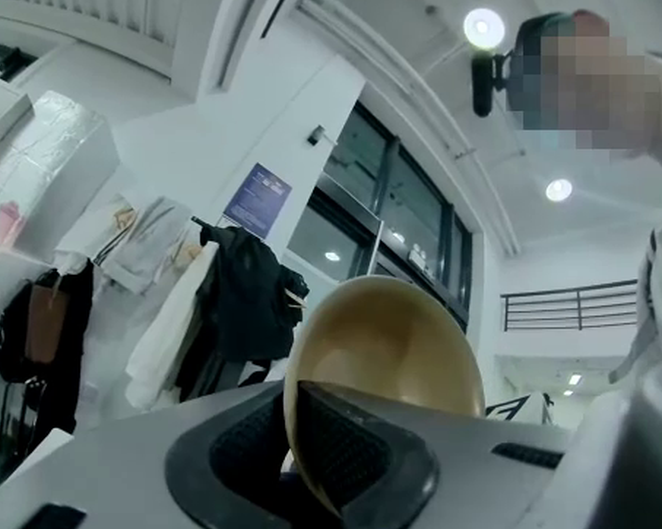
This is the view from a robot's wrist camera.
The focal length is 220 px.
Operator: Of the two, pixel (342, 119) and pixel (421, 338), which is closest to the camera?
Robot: Pixel (421, 338).
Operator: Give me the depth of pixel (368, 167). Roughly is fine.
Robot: About 281 centimeters.
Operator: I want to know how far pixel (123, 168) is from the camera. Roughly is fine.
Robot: About 81 centimeters.
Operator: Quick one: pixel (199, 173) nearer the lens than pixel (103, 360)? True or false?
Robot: False.
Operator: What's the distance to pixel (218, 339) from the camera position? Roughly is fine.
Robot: About 66 centimeters.
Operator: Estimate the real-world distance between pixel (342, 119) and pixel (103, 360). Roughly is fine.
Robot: About 261 centimeters.
